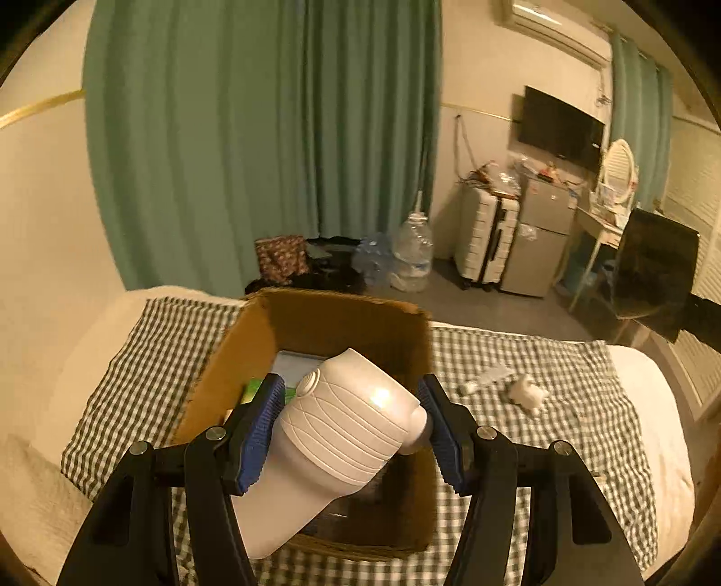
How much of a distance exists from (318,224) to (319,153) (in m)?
0.548

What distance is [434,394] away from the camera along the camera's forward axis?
0.101m

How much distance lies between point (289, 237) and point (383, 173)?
2.582 feet

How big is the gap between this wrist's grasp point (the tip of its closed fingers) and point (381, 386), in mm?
41

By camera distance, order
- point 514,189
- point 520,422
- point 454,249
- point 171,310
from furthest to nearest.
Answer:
point 454,249 > point 514,189 > point 171,310 > point 520,422

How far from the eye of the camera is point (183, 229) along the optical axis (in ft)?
2.620

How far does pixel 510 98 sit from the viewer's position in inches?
46.00

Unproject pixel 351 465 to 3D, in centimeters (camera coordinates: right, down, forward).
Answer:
(0.1, 5.3, 8.4)

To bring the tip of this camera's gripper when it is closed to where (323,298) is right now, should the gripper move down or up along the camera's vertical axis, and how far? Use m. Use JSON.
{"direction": "up", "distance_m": 0.047}

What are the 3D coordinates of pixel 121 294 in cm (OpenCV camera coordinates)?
(-56.4, -3.5, 51.8)

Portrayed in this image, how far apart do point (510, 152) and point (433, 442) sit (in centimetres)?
197.2

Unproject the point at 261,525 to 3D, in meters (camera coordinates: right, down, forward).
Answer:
(-0.035, 0.088, 0.083)

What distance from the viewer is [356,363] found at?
9.8 centimetres

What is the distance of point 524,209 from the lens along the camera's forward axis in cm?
126.7

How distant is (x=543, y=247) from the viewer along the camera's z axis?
4.463 ft

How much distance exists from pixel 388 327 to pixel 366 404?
0.844 feet

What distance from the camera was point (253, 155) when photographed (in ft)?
3.842

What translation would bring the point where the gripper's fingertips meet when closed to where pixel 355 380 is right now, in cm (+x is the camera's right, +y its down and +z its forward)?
(0.2, -1.1, -3.9)

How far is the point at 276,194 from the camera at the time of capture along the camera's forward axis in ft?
4.987

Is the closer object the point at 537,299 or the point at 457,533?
the point at 457,533

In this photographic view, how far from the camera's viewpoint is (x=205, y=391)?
240 mm

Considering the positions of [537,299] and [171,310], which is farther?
[537,299]

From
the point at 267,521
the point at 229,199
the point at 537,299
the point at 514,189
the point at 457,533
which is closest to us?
the point at 267,521

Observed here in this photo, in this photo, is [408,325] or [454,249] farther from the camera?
[454,249]

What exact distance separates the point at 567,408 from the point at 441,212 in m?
1.681

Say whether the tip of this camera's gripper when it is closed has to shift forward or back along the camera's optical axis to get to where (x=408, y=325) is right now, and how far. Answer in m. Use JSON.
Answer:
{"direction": "forward", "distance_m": 0.199}

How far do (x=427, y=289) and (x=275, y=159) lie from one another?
118.2 centimetres
